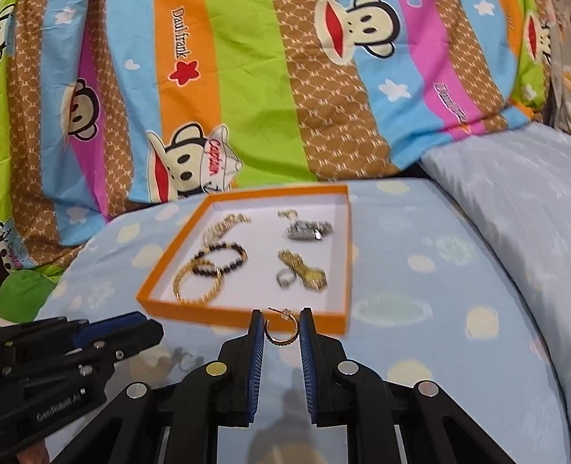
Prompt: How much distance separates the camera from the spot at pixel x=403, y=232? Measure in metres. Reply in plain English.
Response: It's about 0.29 m away.

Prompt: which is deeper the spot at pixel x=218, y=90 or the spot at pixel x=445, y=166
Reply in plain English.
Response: Looks like the spot at pixel x=218, y=90.

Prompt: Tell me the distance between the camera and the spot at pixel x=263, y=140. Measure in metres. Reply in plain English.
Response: The depth is 0.48 m.

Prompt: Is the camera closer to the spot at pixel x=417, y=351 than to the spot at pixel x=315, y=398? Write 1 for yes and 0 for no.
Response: 0

